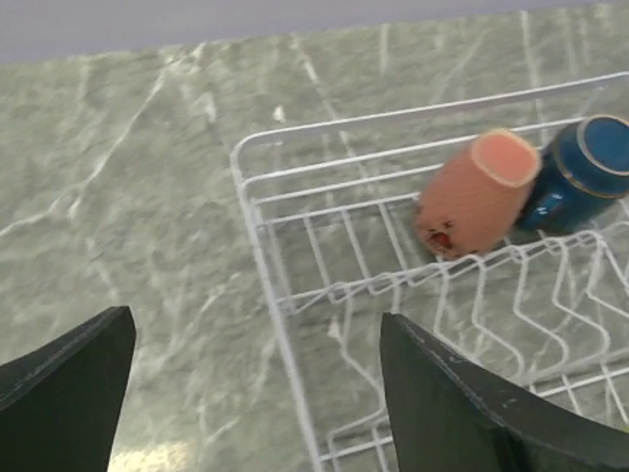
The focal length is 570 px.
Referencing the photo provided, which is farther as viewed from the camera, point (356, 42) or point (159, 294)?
point (356, 42)

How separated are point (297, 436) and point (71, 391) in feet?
1.008

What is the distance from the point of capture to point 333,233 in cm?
45.8

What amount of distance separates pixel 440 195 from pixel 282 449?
0.206m

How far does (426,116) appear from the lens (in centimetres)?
52.1

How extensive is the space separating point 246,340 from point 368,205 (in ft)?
0.469

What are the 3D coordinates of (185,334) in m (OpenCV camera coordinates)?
(-0.094, 0.072, 0.406)

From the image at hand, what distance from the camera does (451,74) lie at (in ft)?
1.792

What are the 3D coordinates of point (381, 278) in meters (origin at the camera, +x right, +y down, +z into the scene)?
(0.051, 0.033, 0.445)

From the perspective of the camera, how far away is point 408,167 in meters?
0.495

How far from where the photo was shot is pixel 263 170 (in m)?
0.473

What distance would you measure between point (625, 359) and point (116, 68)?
0.484 m

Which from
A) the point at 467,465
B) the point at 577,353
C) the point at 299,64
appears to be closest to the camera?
the point at 467,465

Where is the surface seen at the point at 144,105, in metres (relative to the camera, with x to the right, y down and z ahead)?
(-0.146, -0.112, 0.482)

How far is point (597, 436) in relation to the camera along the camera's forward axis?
74mm

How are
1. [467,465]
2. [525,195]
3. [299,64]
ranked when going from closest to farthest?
[467,465] → [525,195] → [299,64]

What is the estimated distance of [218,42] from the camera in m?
0.524

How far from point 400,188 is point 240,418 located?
0.229 m

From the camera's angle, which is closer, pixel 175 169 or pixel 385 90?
pixel 175 169

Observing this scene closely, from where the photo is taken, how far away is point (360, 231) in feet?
1.517

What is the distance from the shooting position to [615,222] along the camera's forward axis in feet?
1.651

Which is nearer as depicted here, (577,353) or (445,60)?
(577,353)

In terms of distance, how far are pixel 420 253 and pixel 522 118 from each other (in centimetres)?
17.7
